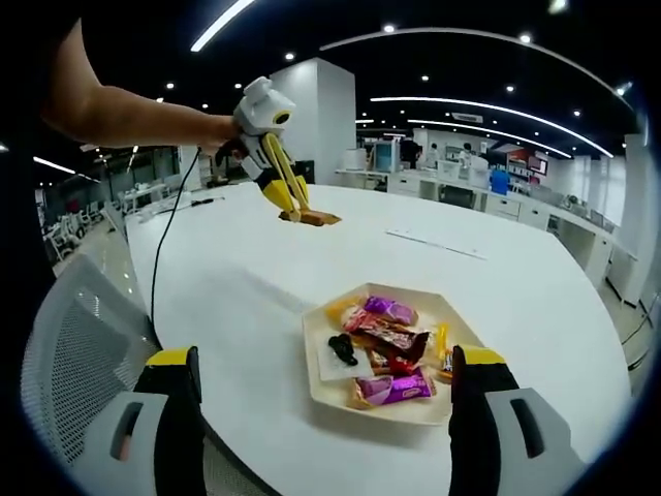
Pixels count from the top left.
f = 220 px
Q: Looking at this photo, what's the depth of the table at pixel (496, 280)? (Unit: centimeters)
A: 35.6 cm
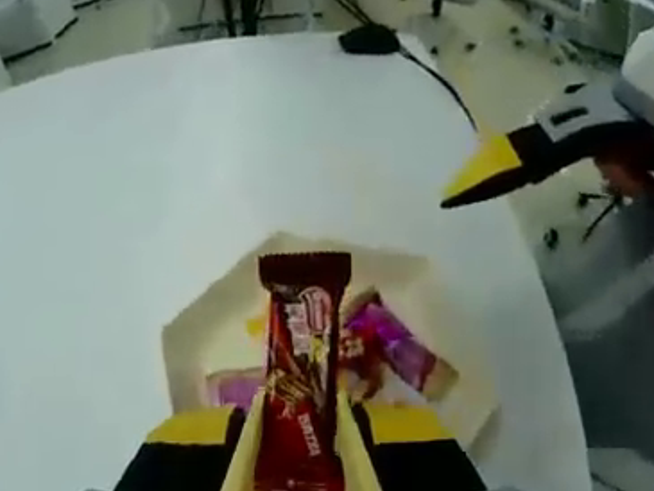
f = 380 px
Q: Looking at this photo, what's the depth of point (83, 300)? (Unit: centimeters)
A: 27.8 cm
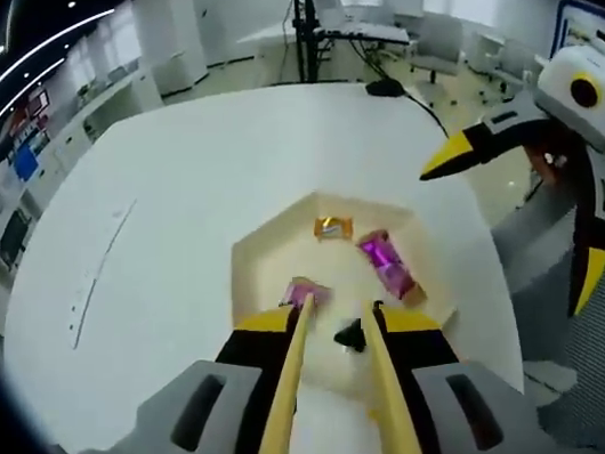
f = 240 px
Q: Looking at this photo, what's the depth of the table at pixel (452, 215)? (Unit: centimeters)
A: 26.7 cm
